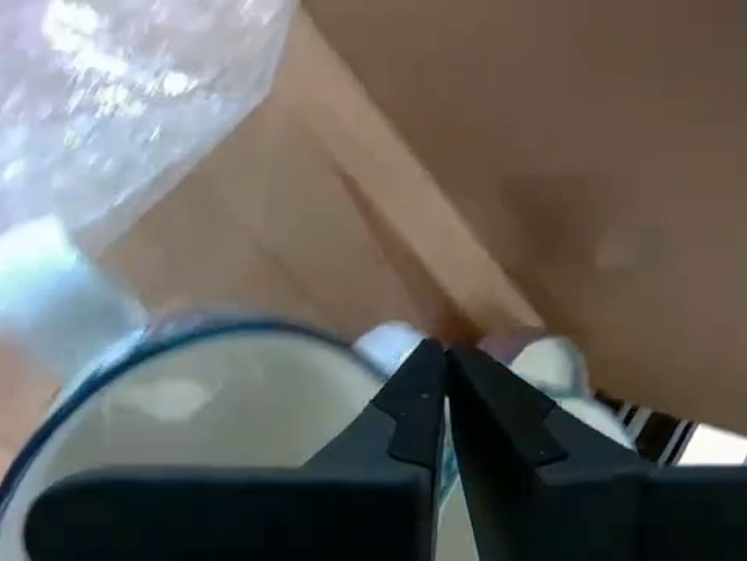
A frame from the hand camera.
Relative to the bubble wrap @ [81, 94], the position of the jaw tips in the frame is lower.
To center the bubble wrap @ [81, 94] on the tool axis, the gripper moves 11.9 cm to the left and 5.5 cm up.
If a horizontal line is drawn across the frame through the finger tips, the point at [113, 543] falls below it.
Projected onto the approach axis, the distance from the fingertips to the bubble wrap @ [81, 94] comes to 8.2 cm.
